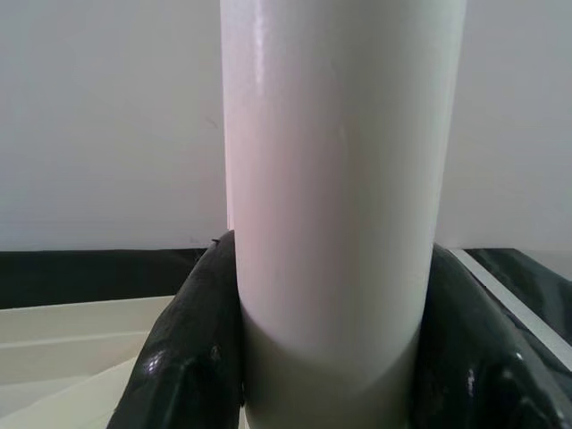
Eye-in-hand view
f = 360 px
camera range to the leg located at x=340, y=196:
0.055 m.
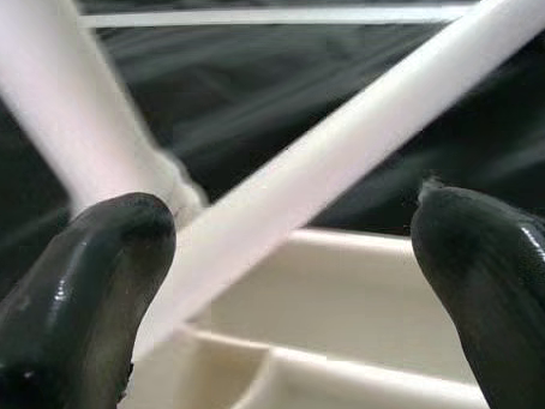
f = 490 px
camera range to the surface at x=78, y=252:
0.069 m.
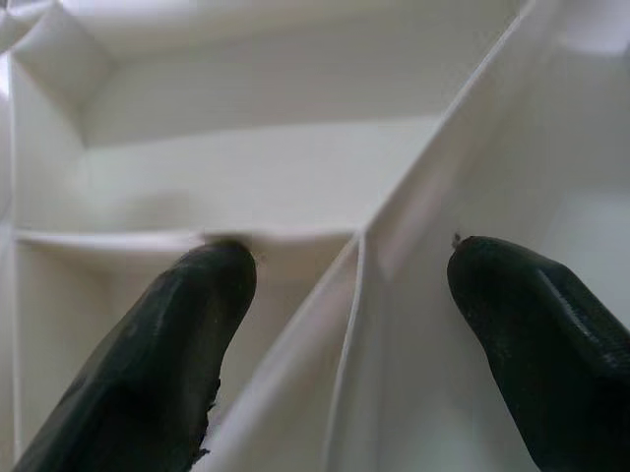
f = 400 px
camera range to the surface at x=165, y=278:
0.072 m.
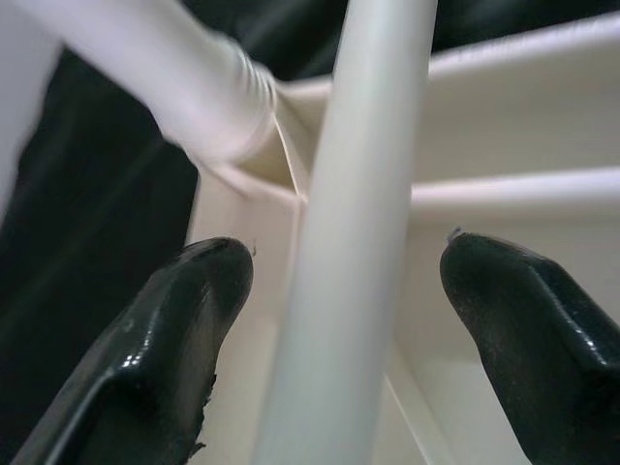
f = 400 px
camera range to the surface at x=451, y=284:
0.096 m.
